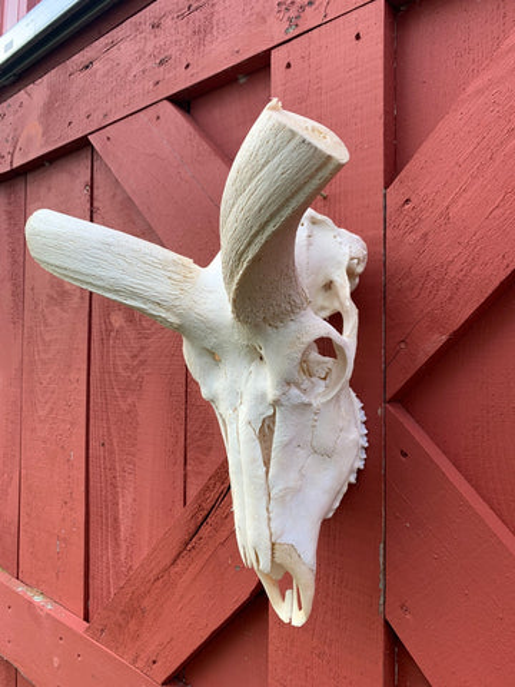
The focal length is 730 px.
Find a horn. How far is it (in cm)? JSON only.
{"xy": [272, 211], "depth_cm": 57.9}
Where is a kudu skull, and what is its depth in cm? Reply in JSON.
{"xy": [253, 337], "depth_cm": 69.9}
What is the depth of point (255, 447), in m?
0.71
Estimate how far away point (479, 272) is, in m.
0.79
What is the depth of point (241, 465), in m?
0.73
